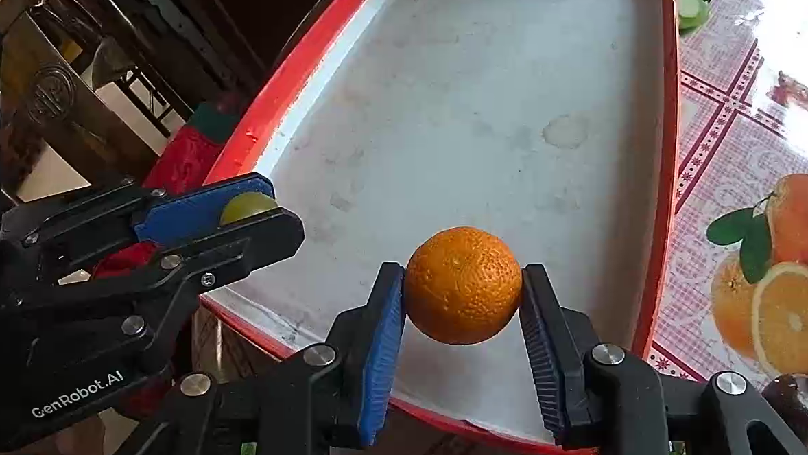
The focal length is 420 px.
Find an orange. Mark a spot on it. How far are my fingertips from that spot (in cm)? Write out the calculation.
Where the fingertips would meet: pixel (463, 283), depth ≈ 12.9 cm
Orange: pixel (461, 283), depth ≈ 10.6 cm
Ahead = object depth - fingertip depth = 10.6 - 12.9 = -2.3 cm
Right of the fingertips ≈ 0.0 cm
Down from the fingertips ≈ -0.6 cm
Straight-line distance = sqrt(ahead^2 + right^2 + down^2) = sqrt((-2.3)^2 + 0.0^2 + (-0.6)^2) = 2.4 cm
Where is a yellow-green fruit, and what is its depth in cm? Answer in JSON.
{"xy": [241, 206], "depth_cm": 14.1}
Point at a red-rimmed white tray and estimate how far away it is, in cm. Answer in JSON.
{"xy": [492, 76], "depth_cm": 21.9}
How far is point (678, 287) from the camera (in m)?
0.136
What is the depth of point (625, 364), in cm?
7.4
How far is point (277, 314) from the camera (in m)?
0.168
